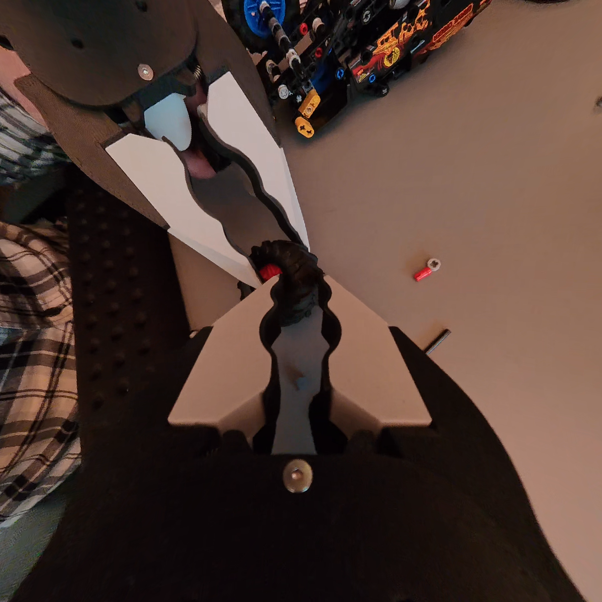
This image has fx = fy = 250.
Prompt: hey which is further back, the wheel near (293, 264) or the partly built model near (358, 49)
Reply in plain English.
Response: As for the wheel near (293, 264) and the partly built model near (358, 49), the farther away is the partly built model.

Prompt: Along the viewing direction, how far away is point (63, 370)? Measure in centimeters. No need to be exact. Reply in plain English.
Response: Point (63, 370) has a depth from the camera of 25 centimeters.

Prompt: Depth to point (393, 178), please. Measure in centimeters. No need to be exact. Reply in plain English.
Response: The range from the camera to point (393, 178) is 19 centimeters.

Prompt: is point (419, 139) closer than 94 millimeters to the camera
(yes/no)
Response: no

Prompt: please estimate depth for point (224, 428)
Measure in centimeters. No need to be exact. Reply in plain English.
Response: Relative to the camera, point (224, 428) sits at a depth of 6 centimeters.

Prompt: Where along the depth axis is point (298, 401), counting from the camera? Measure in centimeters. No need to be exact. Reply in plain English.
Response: The z-distance from the camera to point (298, 401) is 17 centimeters.

